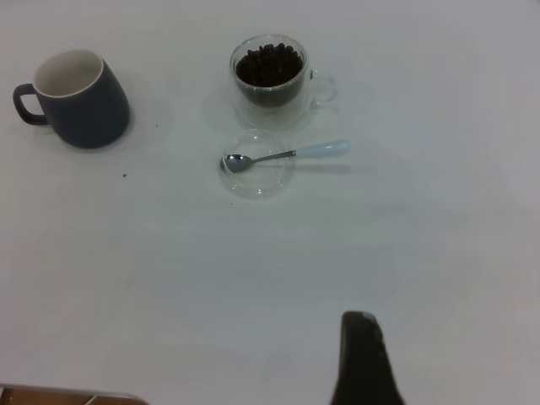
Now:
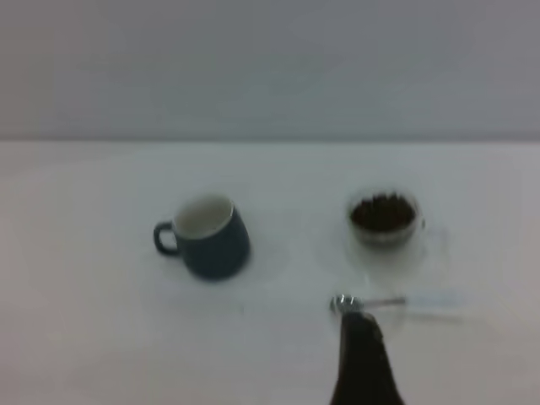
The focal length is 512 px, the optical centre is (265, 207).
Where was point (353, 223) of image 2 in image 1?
[240, 79]
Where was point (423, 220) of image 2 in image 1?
[310, 71]
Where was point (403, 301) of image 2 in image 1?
[293, 155]
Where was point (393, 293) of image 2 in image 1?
[282, 148]
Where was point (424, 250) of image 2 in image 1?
[313, 103]
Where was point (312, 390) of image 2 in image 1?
[204, 247]
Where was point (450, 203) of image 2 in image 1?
[339, 55]
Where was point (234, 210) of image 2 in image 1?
[105, 66]
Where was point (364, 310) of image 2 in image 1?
[255, 166]
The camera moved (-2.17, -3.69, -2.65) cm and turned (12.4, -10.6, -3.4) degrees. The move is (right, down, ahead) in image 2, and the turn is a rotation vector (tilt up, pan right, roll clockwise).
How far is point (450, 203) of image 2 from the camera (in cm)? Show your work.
In image 1: (339, 55)
Lens distortion: small
Corrected for the turn = (339, 55) rotated by (-12.4, 10.6, 3.4) degrees = (441, 174)
Parallax in y = 174 − 203 = -29 px
Pixels from centre = 174 − 207 = -33 px
Depth = (focal length × move down − pixels from centre × move ahead) / parallax = (512 × (-3.69) − (-33) × (-2.65)) / (-29) = (-1889.28 − 87.45) / (-29) = -1976.73 / (-29) = 68.2 cm
